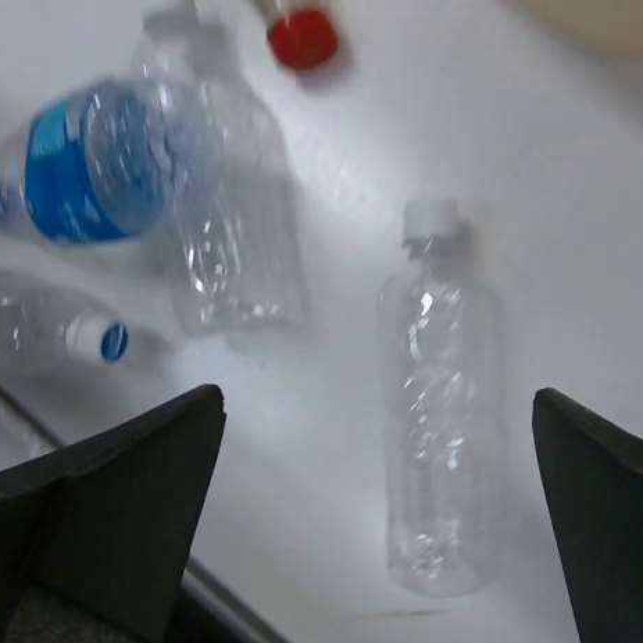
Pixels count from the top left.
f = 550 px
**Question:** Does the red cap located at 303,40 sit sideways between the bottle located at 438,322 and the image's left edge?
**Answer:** Yes

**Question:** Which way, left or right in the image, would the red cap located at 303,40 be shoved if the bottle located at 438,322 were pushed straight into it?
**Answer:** Left

